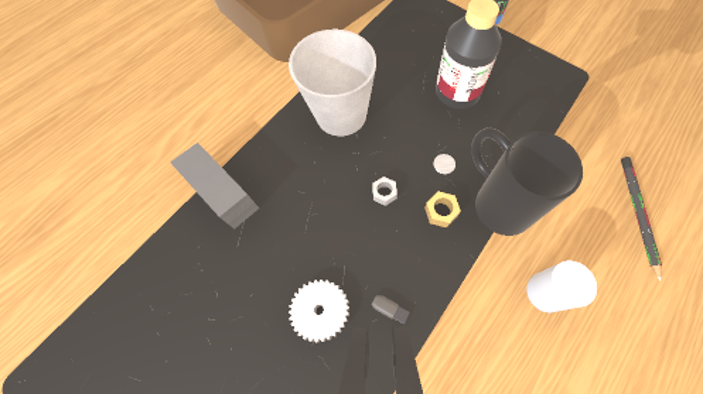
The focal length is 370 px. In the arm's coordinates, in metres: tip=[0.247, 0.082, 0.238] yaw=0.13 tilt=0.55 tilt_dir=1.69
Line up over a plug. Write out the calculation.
Plug: at (389, 308)
Spot straight below the gripper: (379, 341)
Gap right in the picture ≈ 0.010 m
Gap up in the picture ≈ 0.029 m
Picture right, in the arm's axes = (cos(yaw), sin(yaw)) = (cos(0.13), sin(0.13)) = (0.992, 0.130)
Picture up, in the arm's axes = (-sin(yaw), cos(yaw)) = (-0.130, 0.992)
Move = gap right × picture right + gap up × picture up = 0.010 × (0.992, 0.130) + 0.029 × (-0.130, 0.992) = (0.006, 0.030) m
New position = tip + move = (0.247, 0.082) + (0.006, 0.030) = (0.253, 0.112) m
Length of the move = √(0.006² + 0.030²) = 0.031 m
Lined up already (within 0.02 m)? 0.031 ≥ 0.02, so no
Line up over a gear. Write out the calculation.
Gear: at (309, 307)
Spot straight below the gripper: (379, 341)
Gap right in the picture ≈ -0.067 m
Gap up in the picture ≈ 0.031 m
Picture right, in the arm's axes = (cos(yaw), sin(yaw)) = (cos(0.13), sin(0.13)) = (0.992, 0.130)
Picture up, in the arm's axes = (-sin(yaw), cos(yaw)) = (-0.130, 0.992)
Move = gap right × picture right + gap up × picture up = -0.067 × (0.992, 0.130) + 0.031 × (-0.130, 0.992) = (-0.070, 0.022) m
New position = tip + move = (0.247, 0.082) + (-0.070, 0.022) = (0.177, 0.104) m
Length of the move = √((-0.070)² + 0.022²) = 0.073 m
Lined up already (within 0.02 m)? 0.073 ≥ 0.02, so no
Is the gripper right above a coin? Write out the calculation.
Coin: at (444, 164)
Spot straight below the gripper: (379, 341)
Gap right in the picture ≈ 0.077 m
Gap up in the picture ≈ 0.189 m
Picture right, in the arm's axes = (cos(yaw), sin(yaw)) = (cos(0.13), sin(0.13)) = (0.992, 0.130)
Picture up, in the arm's axes = (-sin(yaw), cos(yaw)) = (-0.130, 0.992)
Move = gap right × picture right + gap up × picture up = 0.077 × (0.992, 0.130) + 0.189 × (-0.130, 0.992) = (0.052, 0.197) m
New position = tip + move = (0.247, 0.082) + (0.052, 0.197) = (0.299, 0.279) m
Length of the move = √(0.052² + 0.197²) = 0.204 m
Lined up (within 0.02 m)? 0.204 ≥ 0.02, so no
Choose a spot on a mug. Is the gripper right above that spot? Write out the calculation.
Mug: at (535, 170)
Spot straight below the gripper: (379, 341)
Gap right in the picture ≈ 0.160 m
Gap up in the picture ≈ 0.159 m
Picture right, in the arm's axes = (cos(yaw), sin(yaw)) = (cos(0.13), sin(0.13)) = (0.992, 0.130)
Picture up, in the arm's axes = (-sin(yaw), cos(yaw)) = (-0.130, 0.992)
Move = gap right × picture right + gap up × picture up = 0.160 × (0.992, 0.130) + 0.159 × (-0.130, 0.992) = (0.138, 0.179) m
New position = tip + move = (0.247, 0.082) + (0.138, 0.179) = (0.385, 0.261) m
Length of the move = √(0.138² + 0.179²) = 0.226 m
Lined up (within 0.02 m)? 0.226 ≥ 0.02, so no
